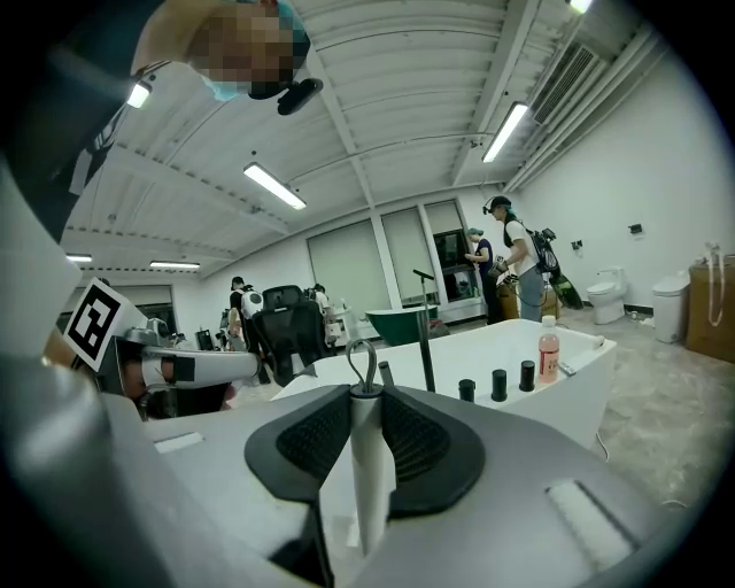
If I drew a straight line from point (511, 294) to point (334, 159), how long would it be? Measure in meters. ~2.96 m
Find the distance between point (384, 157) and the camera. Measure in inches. ~82 in
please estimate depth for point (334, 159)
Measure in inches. ~76 in
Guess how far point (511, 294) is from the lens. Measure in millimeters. ~1921 mm
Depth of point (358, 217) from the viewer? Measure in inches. ~132 in
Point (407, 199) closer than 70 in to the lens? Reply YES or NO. NO
